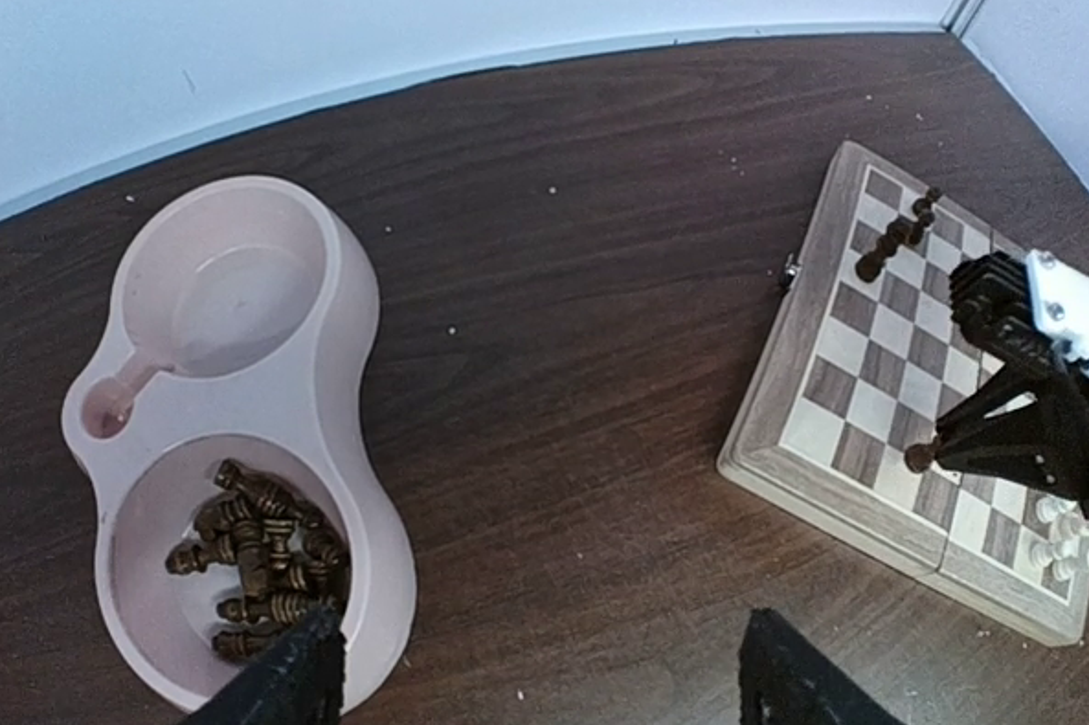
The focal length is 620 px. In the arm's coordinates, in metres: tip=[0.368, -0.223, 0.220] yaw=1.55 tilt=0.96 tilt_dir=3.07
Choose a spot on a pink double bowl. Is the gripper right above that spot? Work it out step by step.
Pink double bowl: pixel (237, 338)
Spot straight below the gripper: (511, 652)
Gap right in the image ≈ -0.162 m
Gap up in the image ≈ 0.158 m
Image right, in the arm's axes = (cos(yaw), sin(yaw)) = (cos(1.55), sin(1.55)) = (0.021, 1.000)
Image up, in the arm's axes = (-sin(yaw), cos(yaw)) = (-1.000, 0.021)
Move = gap right × image right + gap up × image up = -0.162 × (0.021, 1.000) + 0.158 × (-1.000, 0.021) = (-0.161, -0.159) m
Goal = tip + move = (0.368, -0.223) + (-0.161, -0.159) = (0.207, -0.382) m
Length of the move = √((-0.161)² + (-0.159)²) = 0.226 m
Lined up (within 0.02 m)? 0.226 ≥ 0.02, so no
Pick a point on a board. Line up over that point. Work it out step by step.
Board: pixel (865, 360)
Spot straight below the gripper: (511, 652)
Gap right in the image ≈ 0.207 m
Gap up in the image ≈ 0.152 m
Image right, in the arm's axes = (cos(yaw), sin(yaw)) = (cos(1.55), sin(1.55)) = (0.021, 1.000)
Image up, in the arm's axes = (-sin(yaw), cos(yaw)) = (-1.000, 0.021)
Move = gap right × image right + gap up × image up = 0.207 × (0.021, 1.000) + 0.152 × (-1.000, 0.021) = (-0.148, 0.210) m
Goal = tip + move = (0.368, -0.223) + (-0.148, 0.210) = (0.220, -0.013) m
Length of the move = √((-0.148)² + 0.210²) = 0.257 m
Lined up to begin with (within 0.02 m)? 0.257 ≥ 0.02, so no
